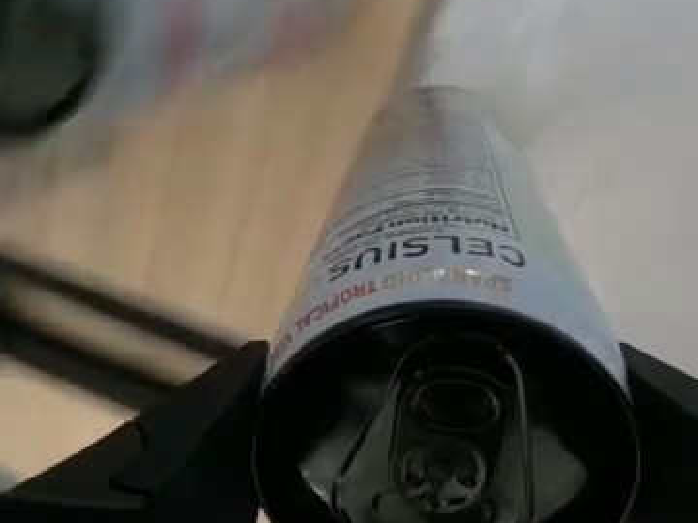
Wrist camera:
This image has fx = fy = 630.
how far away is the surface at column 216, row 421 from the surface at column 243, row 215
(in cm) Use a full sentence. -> The straight-line distance between the surface at column 243, row 215 and the surface at column 216, row 421 is 19.1 centimetres.
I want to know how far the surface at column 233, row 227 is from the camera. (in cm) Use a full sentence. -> The distance between the lens and the surface at column 233, row 227 is 26.5 centimetres.
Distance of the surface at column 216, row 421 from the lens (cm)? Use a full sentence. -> Relative to the camera, the surface at column 216, row 421 sits at a depth of 7.7 centimetres.
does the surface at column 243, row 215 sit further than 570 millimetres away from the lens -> no
